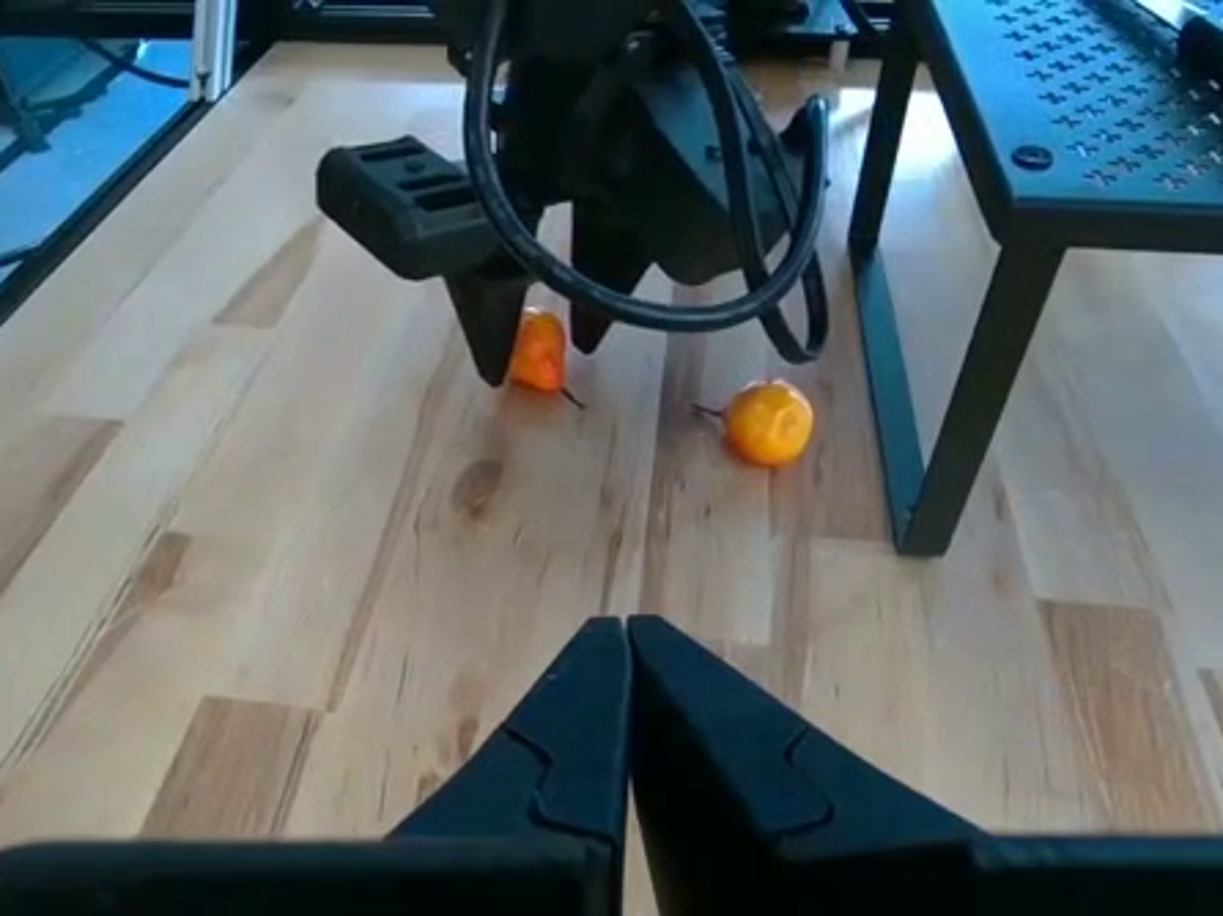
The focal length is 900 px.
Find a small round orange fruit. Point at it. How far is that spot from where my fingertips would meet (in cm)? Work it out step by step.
Where the fingertips would meet: at (639, 647), depth ~ 10.9 cm
Small round orange fruit: at (769, 415), depth ~ 32.8 cm
Ahead = object depth - fingertip depth = 32.8 - 10.9 = 21.9 cm
Right of the fingertips ~ 6.9 cm
Down from the fingertips ~ -4.8 cm
Straight-line distance = sqrt(ahead**2 + right**2 + down**2) = sqrt(21.9**2 + 6.9**2 + (-4.8)**2) = 23.5 cm
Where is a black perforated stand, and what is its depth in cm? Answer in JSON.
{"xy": [1117, 154], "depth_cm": 22.7}
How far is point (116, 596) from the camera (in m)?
0.31
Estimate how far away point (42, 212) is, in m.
0.49
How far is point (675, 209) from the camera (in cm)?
27.5
